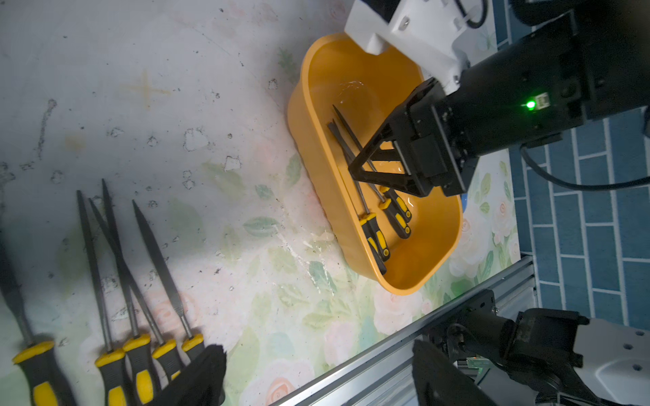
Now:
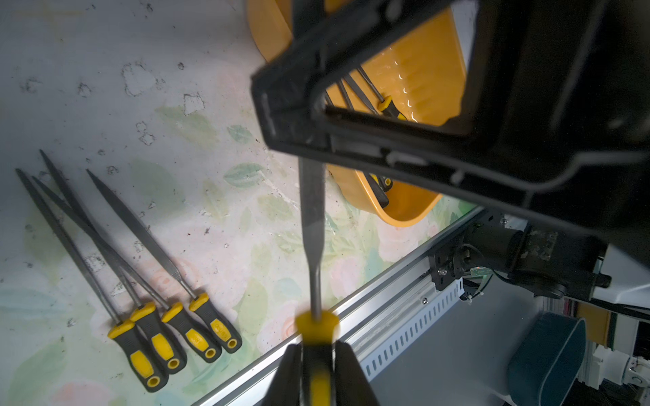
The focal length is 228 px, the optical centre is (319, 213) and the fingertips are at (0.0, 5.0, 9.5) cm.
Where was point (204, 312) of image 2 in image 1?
[195, 354]
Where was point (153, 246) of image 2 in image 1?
[166, 277]
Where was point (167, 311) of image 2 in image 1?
[159, 346]
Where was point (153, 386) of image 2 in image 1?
out of view
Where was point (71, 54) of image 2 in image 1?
[152, 116]
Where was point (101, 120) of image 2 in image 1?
[157, 164]
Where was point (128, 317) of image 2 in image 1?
[121, 345]
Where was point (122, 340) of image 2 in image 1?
[106, 371]
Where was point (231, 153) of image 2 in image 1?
[254, 206]
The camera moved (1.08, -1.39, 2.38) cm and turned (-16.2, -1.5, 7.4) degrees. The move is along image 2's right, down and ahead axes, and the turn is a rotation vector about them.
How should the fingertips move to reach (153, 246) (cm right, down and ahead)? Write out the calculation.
Match in image 1: (166, 277)
Lens distortion: small
Without the rotation = (166, 277) rotated by (16.2, 1.5, -7.4) degrees = (186, 228)
Disparity in x = 186 − 153 = 33 px
Pixels from centre = 186 − 319 = -133 px
Depth = (focal length × move right − pixels from centre × move ahead) / disparity = (228 × 1.08 − (-133) × 2.38) / 33 = (246.24 − (-316.54)) / 33 = 562.78 / 33 = 17.1 cm
Right of the camera ≈ -12.4 cm
Down from the camera ≈ 2.3 cm
From the fingertips = (right, down, depth) − fingertips = (-12.4, 2.3, 17.1) − (0.0, 5.0, 9.5) = (-12.4, -2.7, 7.6) cm
Would the fingertips close on that exact spot? no
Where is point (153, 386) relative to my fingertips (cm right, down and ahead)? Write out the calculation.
Match in image 1: out of view, so can't triangulate
Depth ≈ 18.1 cm
Right of the camera ≈ -13.2 cm
Down from the camera ≈ 12.9 cm
From the fingertips = (right, down, depth) − fingertips = (-13.2, 12.9, 18.1) − (0.0, 5.0, 9.5) = (-13.2, 7.9, 8.6) cm
Would the fingertips close on that exact spot? no
